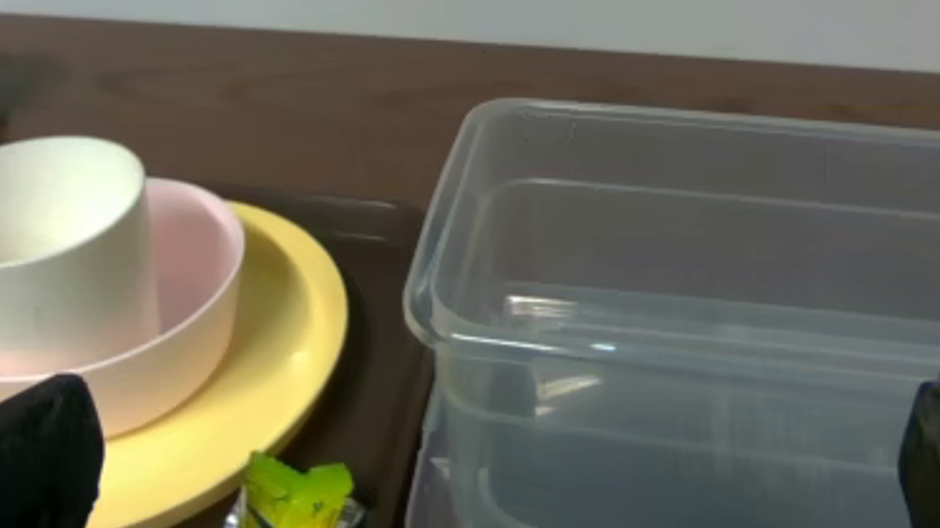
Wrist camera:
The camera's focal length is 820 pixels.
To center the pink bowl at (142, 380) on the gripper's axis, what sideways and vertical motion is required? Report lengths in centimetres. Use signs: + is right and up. [-12.1, -11.6]
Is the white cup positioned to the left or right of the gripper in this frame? left
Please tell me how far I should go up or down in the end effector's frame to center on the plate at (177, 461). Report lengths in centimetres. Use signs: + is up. -14.4
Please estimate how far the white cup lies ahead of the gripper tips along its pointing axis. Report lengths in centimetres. 18.0
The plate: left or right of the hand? left
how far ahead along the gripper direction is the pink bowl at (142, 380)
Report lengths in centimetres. 14.9
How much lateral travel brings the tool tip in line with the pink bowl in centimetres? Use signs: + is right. -12.1
